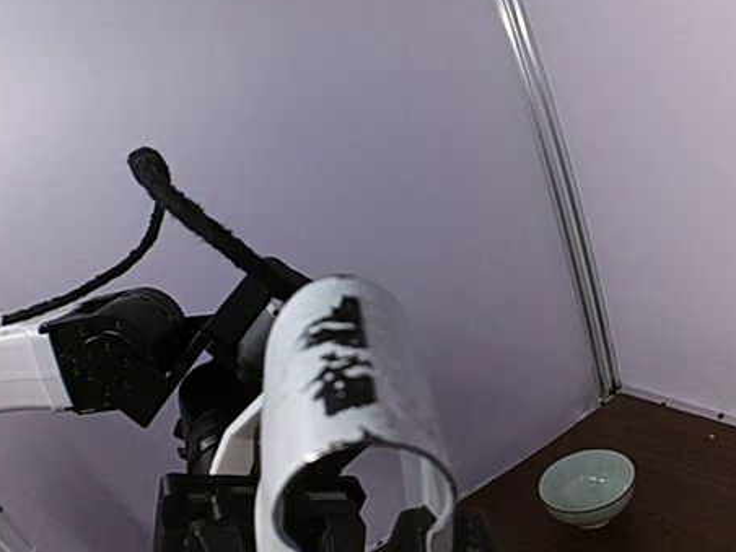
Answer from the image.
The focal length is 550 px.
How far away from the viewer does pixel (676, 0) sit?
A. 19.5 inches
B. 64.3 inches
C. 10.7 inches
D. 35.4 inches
A
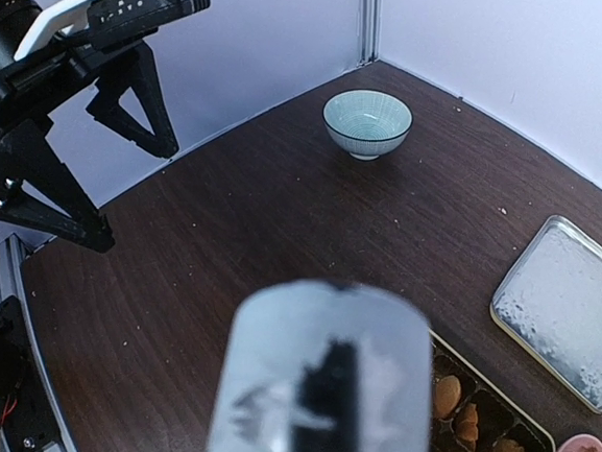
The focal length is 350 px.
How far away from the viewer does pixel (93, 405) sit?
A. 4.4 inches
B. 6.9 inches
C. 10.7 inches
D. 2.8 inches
C
